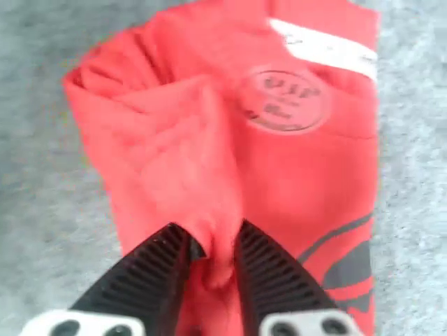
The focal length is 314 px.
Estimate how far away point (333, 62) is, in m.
0.135
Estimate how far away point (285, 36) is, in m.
0.131
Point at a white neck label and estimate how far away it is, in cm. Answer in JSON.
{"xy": [321, 45], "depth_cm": 13.3}
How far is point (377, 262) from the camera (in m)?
0.180
